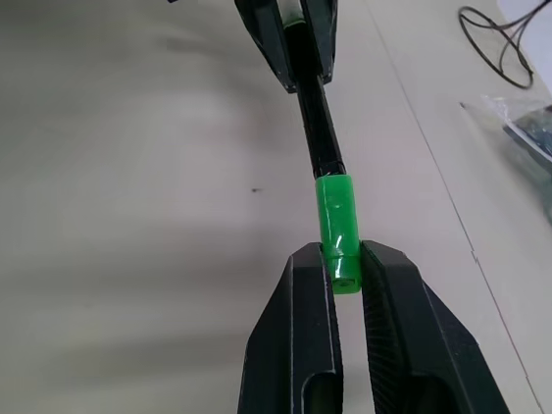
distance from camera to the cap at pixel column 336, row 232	10.2 cm.
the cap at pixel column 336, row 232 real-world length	3.3 cm.
